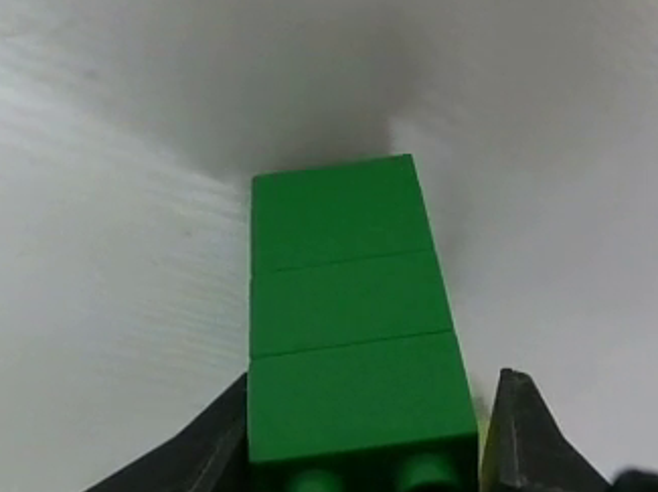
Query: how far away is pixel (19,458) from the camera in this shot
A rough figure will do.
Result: about 208 millimetres
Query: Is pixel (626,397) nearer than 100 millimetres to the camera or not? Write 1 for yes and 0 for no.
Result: 0
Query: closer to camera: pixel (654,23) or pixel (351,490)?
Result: pixel (351,490)
